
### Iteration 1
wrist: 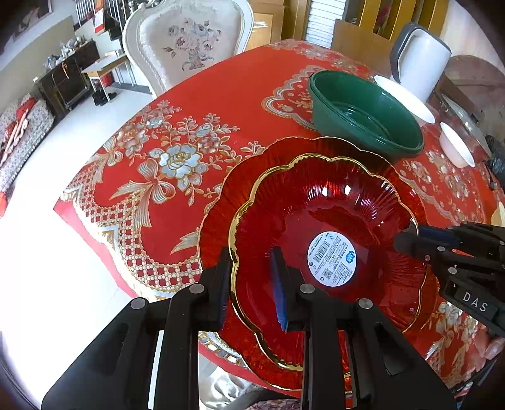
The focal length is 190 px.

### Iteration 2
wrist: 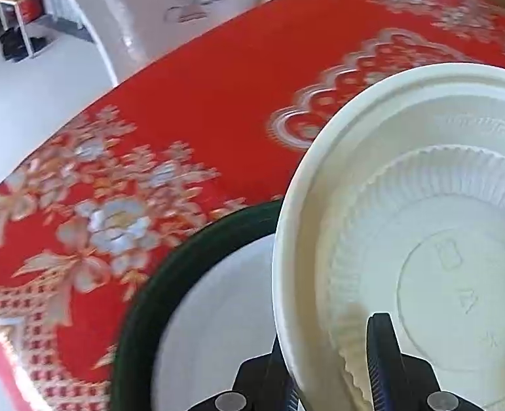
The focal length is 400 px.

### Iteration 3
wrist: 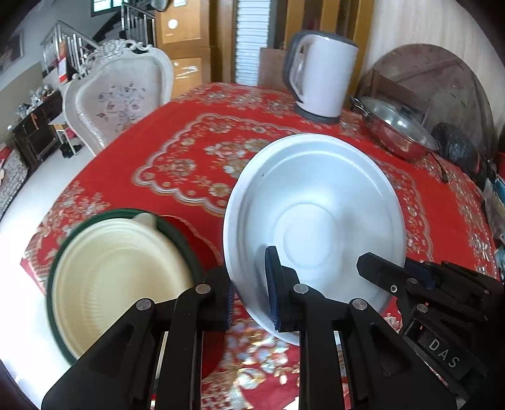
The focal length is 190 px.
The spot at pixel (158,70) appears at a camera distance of 59 cm.
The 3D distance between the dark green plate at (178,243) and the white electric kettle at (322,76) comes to 47 cm.
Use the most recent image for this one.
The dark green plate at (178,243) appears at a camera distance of 15 cm.
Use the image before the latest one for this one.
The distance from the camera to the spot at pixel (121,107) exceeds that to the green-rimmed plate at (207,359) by 22 cm.
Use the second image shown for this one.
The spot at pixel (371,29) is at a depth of 46 cm.
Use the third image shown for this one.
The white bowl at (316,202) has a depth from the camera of 15 cm.
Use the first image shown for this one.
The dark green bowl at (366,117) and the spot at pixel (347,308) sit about 31 cm from each other.
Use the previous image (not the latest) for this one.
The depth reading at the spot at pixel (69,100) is 173 cm.
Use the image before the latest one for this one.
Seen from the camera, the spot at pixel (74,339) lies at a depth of 23 cm.
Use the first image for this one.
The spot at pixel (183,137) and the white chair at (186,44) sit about 58 cm from each other.
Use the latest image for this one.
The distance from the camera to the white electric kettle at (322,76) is 37 cm.
